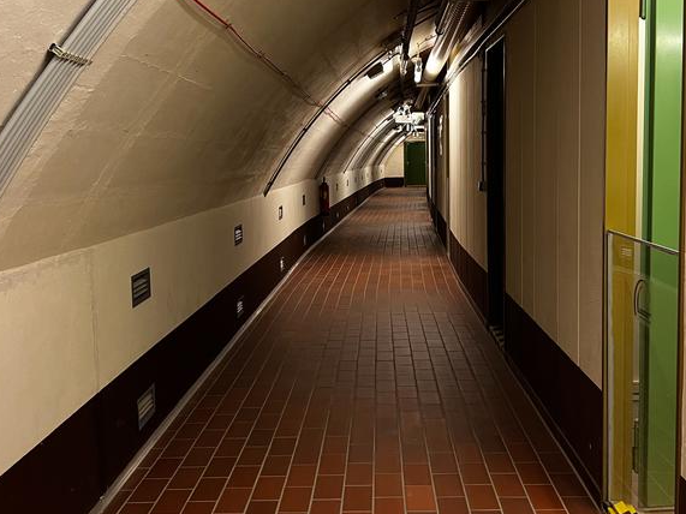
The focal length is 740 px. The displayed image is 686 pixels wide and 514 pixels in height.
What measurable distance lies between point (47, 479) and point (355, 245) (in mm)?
11107

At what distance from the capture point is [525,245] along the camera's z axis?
5.14 meters

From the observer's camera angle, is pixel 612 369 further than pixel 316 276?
No

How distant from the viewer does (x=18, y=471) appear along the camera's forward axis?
9.30ft

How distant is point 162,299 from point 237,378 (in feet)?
4.34

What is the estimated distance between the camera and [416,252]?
13.0 m

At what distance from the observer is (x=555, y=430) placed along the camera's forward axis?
4.35 m

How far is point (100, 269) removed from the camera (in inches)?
145

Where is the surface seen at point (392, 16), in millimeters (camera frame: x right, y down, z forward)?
(469, -2290, 6975)

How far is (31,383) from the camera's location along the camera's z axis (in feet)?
9.56

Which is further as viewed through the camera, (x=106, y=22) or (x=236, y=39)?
(x=236, y=39)

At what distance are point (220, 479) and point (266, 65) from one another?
2.52 m

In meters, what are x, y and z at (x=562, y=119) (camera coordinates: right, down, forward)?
(1.20, -0.75, 4.00)

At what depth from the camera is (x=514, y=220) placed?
18.4 ft

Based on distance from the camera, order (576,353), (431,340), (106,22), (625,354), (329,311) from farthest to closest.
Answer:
(329,311), (431,340), (576,353), (625,354), (106,22)

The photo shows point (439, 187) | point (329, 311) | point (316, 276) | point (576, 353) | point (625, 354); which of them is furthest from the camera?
point (439, 187)

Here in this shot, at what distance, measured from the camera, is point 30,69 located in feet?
7.02

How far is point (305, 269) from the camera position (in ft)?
36.5

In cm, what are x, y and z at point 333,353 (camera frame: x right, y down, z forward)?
(-8, 83, 643)

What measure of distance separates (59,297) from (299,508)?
58.9 inches

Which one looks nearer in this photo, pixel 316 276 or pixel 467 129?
pixel 467 129

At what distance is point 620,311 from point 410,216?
17009 mm

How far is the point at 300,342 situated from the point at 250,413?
1870 mm
